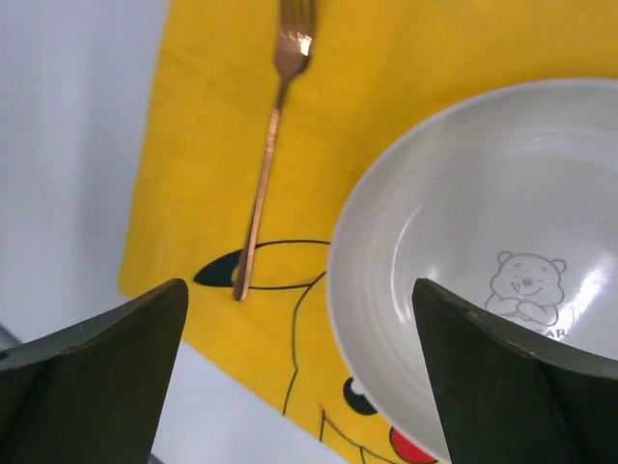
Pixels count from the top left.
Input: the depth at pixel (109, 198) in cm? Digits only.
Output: 31.3
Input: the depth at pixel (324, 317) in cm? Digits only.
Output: 25.1
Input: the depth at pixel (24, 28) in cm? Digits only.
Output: 31.2
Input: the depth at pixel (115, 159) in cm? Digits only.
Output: 30.0
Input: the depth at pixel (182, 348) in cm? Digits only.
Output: 31.9
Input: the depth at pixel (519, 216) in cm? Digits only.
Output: 19.0
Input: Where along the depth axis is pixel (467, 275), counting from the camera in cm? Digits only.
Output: 20.6
